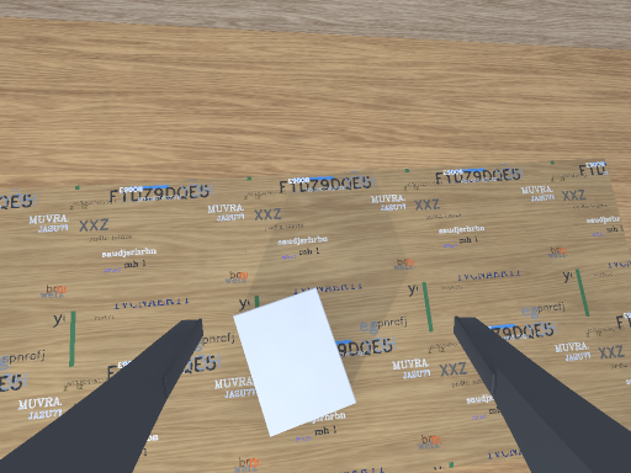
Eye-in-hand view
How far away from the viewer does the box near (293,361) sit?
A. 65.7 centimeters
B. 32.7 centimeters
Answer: B
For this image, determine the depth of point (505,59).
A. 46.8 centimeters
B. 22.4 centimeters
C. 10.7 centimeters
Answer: A
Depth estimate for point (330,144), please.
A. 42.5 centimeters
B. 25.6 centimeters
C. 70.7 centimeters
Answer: A
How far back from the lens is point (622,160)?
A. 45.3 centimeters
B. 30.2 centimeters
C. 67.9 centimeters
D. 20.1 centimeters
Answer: A
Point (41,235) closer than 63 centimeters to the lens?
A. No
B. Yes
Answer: B
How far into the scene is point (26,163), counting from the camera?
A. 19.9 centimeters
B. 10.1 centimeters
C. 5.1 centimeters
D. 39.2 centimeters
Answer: D
